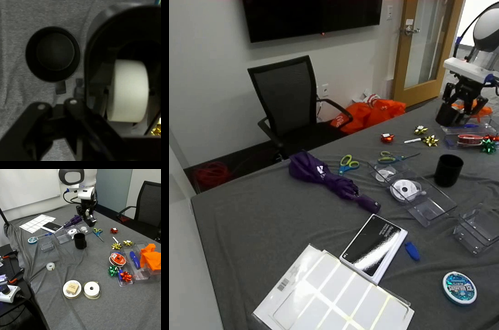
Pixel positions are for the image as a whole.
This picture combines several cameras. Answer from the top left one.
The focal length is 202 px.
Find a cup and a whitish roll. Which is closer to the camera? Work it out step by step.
Cup: pixel (54, 52), depth ~ 38.0 cm
Whitish roll: pixel (128, 91), depth ~ 11.8 cm
Comparison: 11.8 < 38.0
Answer: whitish roll
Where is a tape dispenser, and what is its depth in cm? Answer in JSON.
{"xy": [142, 38], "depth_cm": 10.4}
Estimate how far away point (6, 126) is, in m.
0.409
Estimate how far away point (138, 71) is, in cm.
12.1
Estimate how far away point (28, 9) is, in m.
0.378
